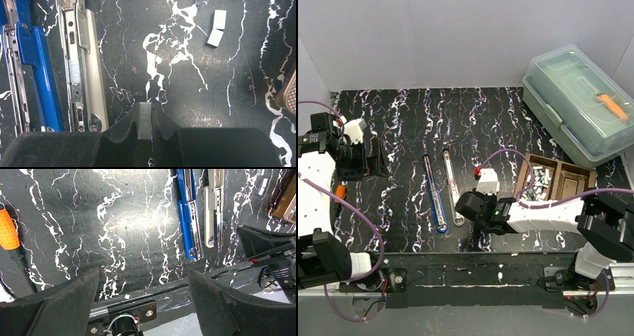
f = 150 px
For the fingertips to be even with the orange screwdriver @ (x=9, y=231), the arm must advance 8.8 cm.
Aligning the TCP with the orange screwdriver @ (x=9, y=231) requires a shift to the left.
